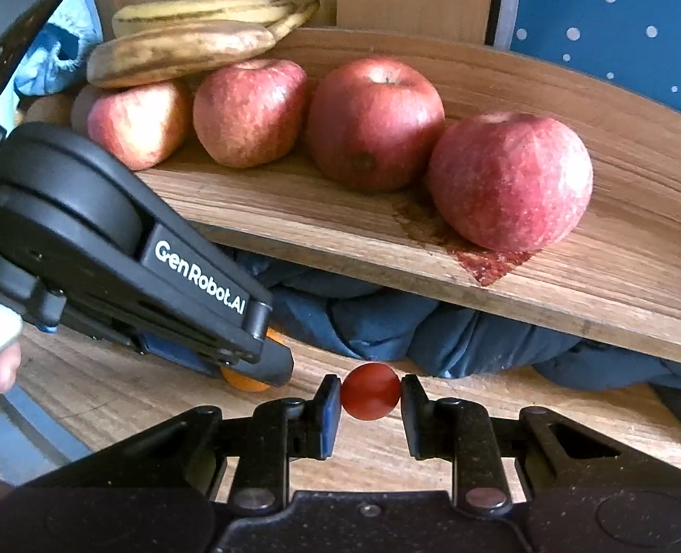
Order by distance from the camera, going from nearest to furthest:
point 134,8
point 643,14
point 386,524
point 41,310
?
point 386,524 < point 41,310 < point 643,14 < point 134,8

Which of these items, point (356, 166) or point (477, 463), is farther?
point (356, 166)

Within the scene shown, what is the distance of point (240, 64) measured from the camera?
0.18 meters

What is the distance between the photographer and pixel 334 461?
0.17 meters

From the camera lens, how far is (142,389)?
19.1cm

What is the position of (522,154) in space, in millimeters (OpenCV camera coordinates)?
(65, -45, 126)

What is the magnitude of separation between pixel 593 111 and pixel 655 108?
0.132 ft

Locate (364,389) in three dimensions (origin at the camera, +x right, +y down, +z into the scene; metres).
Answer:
(0.008, 0.040, 0.137)

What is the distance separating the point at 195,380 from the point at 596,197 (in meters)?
0.25

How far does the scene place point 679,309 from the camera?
0.14m

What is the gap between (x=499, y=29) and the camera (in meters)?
0.17

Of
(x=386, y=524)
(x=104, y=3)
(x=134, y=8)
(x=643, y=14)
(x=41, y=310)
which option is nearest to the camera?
(x=386, y=524)

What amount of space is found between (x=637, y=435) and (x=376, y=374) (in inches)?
6.31

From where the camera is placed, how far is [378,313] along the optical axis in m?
0.19

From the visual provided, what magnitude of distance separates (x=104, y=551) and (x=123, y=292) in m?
0.05

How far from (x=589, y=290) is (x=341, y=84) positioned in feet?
0.47

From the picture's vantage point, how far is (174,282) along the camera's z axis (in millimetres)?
78

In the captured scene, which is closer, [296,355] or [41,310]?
[41,310]

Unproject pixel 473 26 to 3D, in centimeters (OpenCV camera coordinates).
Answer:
(7.0, -14.0, 17.7)

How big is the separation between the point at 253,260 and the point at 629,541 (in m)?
0.18

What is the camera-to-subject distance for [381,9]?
19.0cm

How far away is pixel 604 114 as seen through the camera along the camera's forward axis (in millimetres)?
167
